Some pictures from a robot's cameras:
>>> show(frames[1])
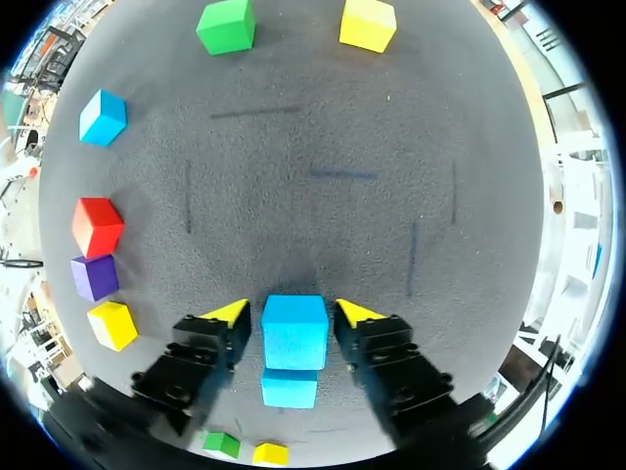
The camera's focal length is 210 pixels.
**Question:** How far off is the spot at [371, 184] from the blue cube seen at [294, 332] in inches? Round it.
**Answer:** around 3 inches

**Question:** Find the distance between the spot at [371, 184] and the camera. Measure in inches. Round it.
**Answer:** around 4 inches

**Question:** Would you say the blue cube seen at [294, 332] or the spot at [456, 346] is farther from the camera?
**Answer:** the spot at [456, 346]

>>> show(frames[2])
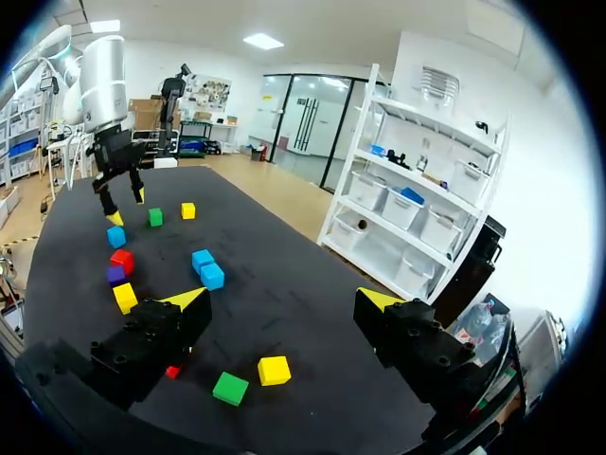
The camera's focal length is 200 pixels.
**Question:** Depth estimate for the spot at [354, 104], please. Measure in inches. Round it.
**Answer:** around 113 inches

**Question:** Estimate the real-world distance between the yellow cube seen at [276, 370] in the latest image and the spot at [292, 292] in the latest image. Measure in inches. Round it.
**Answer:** around 7 inches

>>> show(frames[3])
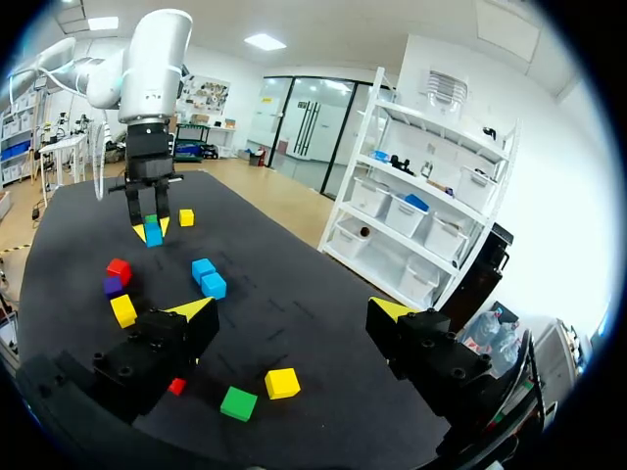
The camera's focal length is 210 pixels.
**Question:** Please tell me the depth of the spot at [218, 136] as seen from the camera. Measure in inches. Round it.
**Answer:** around 152 inches

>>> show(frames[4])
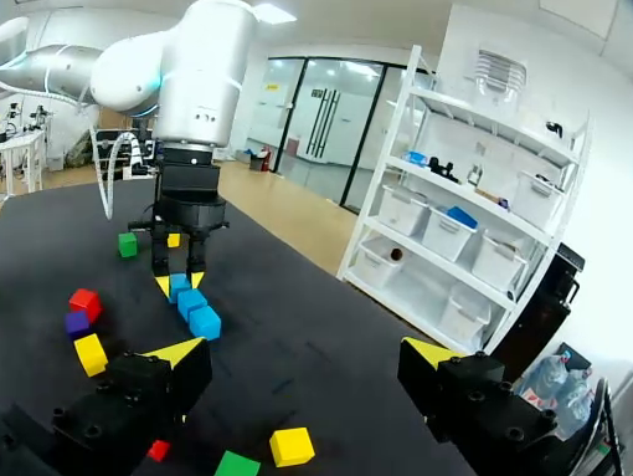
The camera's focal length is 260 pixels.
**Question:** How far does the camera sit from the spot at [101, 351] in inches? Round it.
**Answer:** around 7 inches

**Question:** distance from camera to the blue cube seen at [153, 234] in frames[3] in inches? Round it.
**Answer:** around 11 inches

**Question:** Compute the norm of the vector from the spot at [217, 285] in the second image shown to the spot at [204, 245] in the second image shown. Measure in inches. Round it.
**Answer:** around 5 inches

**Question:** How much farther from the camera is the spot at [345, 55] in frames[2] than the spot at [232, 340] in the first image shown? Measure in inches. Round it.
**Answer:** 90 inches

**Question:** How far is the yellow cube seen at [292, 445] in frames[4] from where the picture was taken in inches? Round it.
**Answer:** around 7 inches

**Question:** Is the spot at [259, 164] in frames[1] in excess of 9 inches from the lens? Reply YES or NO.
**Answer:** NO

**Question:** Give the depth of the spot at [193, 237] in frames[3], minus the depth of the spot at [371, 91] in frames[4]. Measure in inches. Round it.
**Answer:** -107 inches

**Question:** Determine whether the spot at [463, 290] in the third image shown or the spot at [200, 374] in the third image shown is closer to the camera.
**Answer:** the spot at [200, 374] in the third image shown

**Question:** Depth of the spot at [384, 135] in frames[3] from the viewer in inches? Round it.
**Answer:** around 66 inches

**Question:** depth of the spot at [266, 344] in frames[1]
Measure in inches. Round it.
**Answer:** around 3 inches

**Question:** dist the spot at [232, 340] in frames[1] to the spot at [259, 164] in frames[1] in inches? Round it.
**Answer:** around 3 inches

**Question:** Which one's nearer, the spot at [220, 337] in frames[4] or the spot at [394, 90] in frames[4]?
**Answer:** the spot at [220, 337] in frames[4]

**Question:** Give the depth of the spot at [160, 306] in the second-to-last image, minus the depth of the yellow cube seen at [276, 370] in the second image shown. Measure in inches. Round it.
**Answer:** 2 inches

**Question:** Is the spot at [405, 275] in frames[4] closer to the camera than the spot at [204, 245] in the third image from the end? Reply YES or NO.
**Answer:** NO

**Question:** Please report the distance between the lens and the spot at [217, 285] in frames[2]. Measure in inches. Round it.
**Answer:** around 12 inches

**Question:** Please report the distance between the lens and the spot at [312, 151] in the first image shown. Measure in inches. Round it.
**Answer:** around 4 inches

